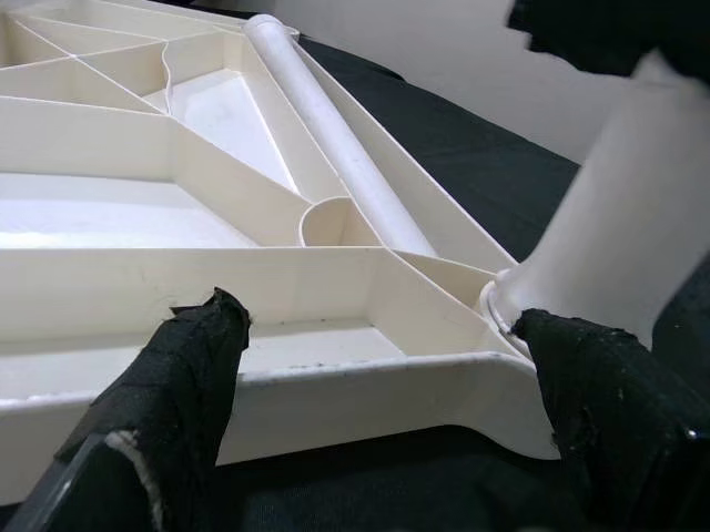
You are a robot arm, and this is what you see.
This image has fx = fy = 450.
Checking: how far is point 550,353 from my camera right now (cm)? About 9.1 centimeters.
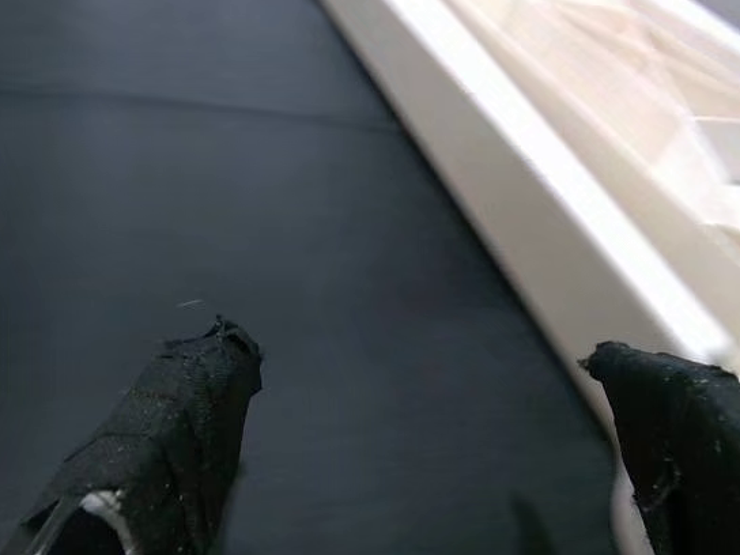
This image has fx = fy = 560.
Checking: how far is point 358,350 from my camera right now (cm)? About 17.0 centimeters.
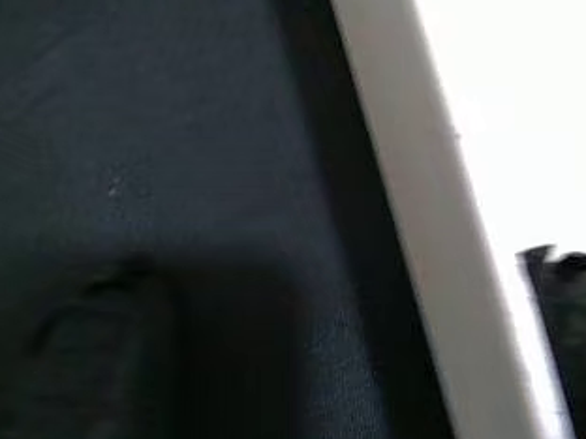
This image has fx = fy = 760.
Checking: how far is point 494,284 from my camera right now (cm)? About 9.2 centimeters.
